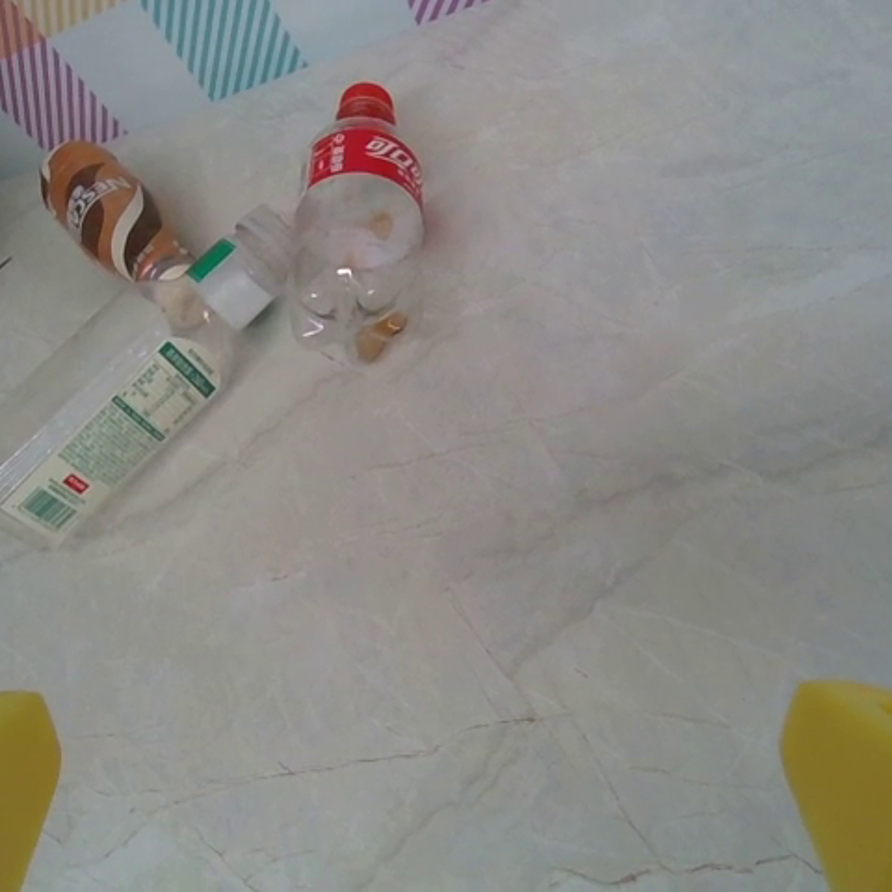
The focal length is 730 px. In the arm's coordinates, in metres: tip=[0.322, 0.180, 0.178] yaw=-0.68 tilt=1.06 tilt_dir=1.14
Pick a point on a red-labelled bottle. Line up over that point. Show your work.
Red-labelled bottle: at (361, 207)
Spot straight below the gripper: (631, 820)
Error right in the picture ≈ -0.069 m
Error up in the picture ≈ 0.243 m
Picture right, in the arm's axes = (cos(yaw), sin(yaw)) = (cos(-0.68), sin(-0.68)) = (0.778, -0.629)
Picture up, in the arm's axes = (-sin(yaw), cos(yaw)) = (0.629, 0.778)
Move = error right * picture right + error up * picture up = -0.069 * (0.778, -0.629) + 0.243 * (0.629, 0.778) = (0.099, 0.232) m
Target = tip + move = (0.322, 0.180) + (0.099, 0.232) = (0.421, 0.412) m
Distance to move = sqrt(0.099^2 + 0.232^2) = 0.252 m
Already lined up (within 0.02 m)? 0.252 >= 0.02, so no
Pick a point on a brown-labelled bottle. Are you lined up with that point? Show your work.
Brown-labelled bottle: at (106, 207)
Spot straight below the gripper: (631, 820)
Error right in the picture ≈ -0.238 m
Error up in the picture ≈ 0.325 m
Picture right, in the arm's axes = (cos(yaw), sin(yaw)) = (cos(-0.68), sin(-0.68)) = (0.778, -0.629)
Picture up, in the arm's axes = (-sin(yaw), cos(yaw)) = (0.629, 0.778)
Move = error right * picture right + error up * picture up = -0.238 * (0.778, -0.629) + 0.325 * (0.629, 0.778) = (0.019, 0.403) m
Target = tip + move = (0.322, 0.180) + (0.019, 0.403) = (0.341, 0.583) m
Distance to move = sqrt(0.019^2 + 0.403^2) = 0.403 m
Lined up (within 0.02 m)? 0.403 >= 0.02, so no
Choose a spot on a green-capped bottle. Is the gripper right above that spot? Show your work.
Green-capped bottle: at (118, 419)
Spot straight below the gripper: (631, 820)
Error right in the picture ≈ -0.202 m
Error up in the picture ≈ 0.174 m
Picture right, in the arm's axes = (cos(yaw), sin(yaw)) = (cos(-0.68), sin(-0.68)) = (0.778, -0.629)
Picture up, in the arm's axes = (-sin(yaw), cos(yaw)) = (0.629, 0.778)
Move = error right * picture right + error up * picture up = -0.202 * (0.778, -0.629) + 0.174 * (0.629, 0.778) = (-0.048, 0.262) m
Target = tip + move = (0.322, 0.180) + (-0.048, 0.262) = (0.274, 0.442) m
Distance to move = sqrt((-0.048)^2 + 0.262^2) = 0.266 m
Lined up (within 0.02 m)? 0.266 >= 0.02, so no
